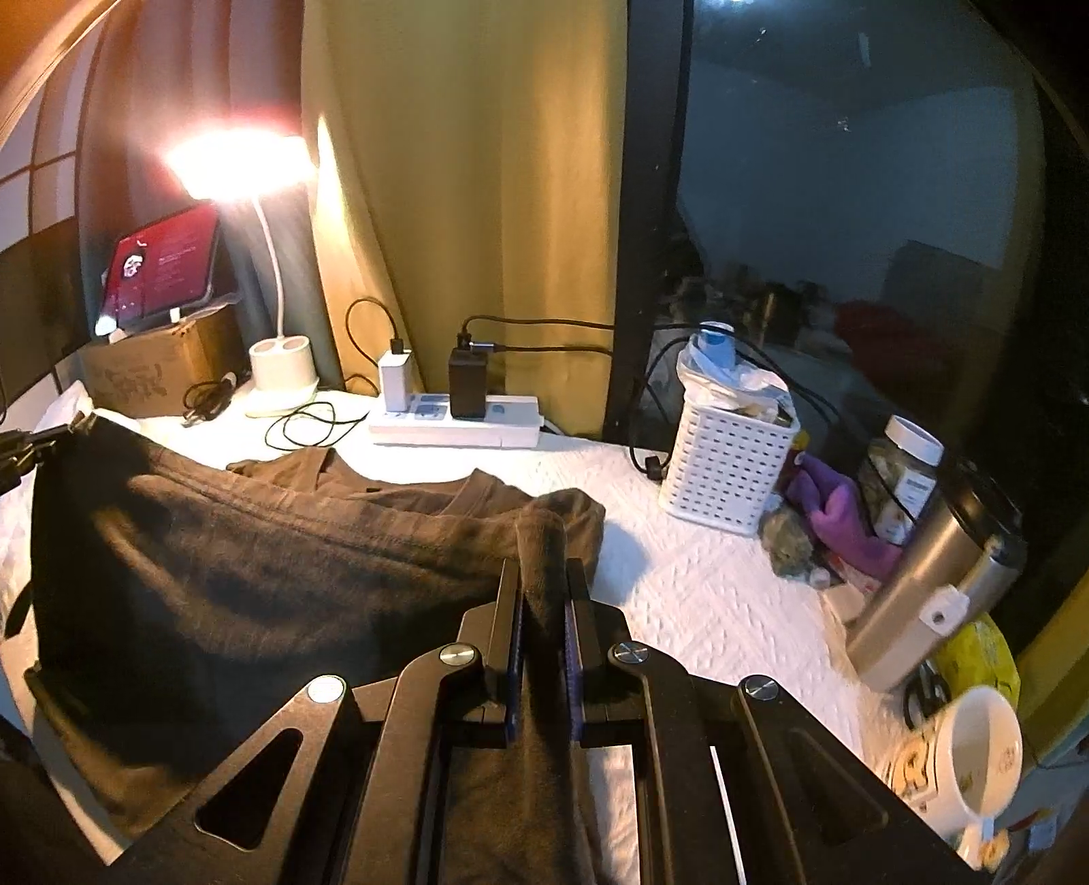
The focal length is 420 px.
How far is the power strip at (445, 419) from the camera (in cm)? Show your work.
Real size ≈ 18.6 cm
Endpoints: (368, 418), (541, 422)
Apparent size = √((541 - 368)² + (422 - 418)²) = 173 px
Depth = focal length · real size / apparent size = 420 · 18.6 / 173 = 45.2 cm
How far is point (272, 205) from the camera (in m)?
0.334
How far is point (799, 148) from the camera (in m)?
0.338
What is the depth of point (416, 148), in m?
0.292
